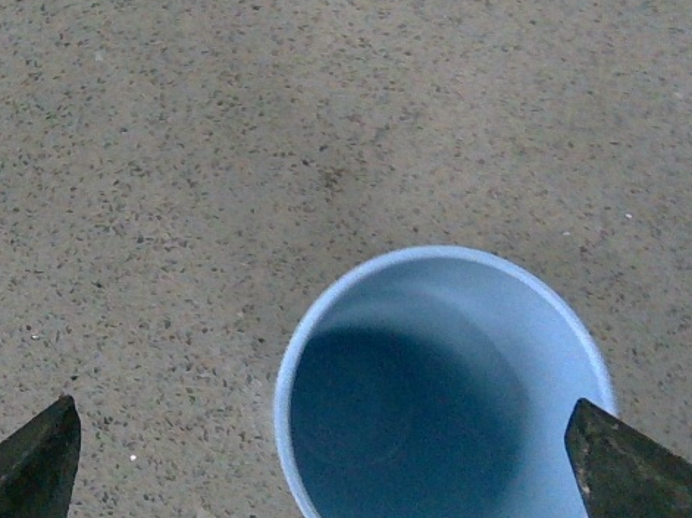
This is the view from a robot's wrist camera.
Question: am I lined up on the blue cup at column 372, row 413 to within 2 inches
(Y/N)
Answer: N.

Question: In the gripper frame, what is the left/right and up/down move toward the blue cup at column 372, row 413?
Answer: Right by 1.3 inches, then down by 3.2 inches.

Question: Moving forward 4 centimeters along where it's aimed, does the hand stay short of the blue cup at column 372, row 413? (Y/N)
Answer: Y.

